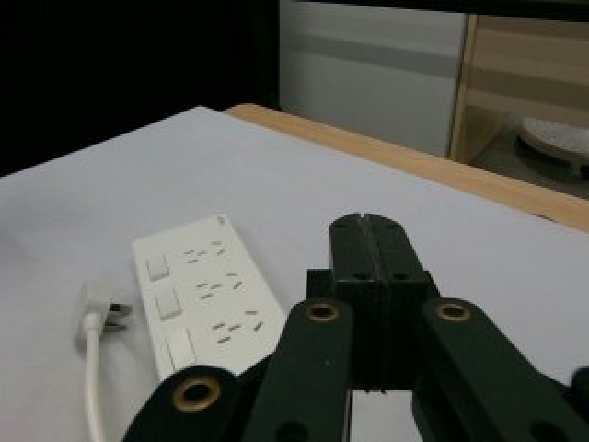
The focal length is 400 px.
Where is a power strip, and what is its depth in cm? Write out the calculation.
Location: (214, 315)
Edge pixels: (146, 313), (267, 286)
Span in the image = √((267 - 146)² + (313 - 286)²) = 124 px
Real span ≈ 8.5 cm
Depth = focal length × real span / span in the image = 400 × 8.5 / 124 = 27.4 cm
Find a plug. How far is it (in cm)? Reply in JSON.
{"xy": [98, 314], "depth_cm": 27.3}
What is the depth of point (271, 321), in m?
0.267
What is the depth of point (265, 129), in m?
0.596
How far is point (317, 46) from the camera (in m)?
1.701
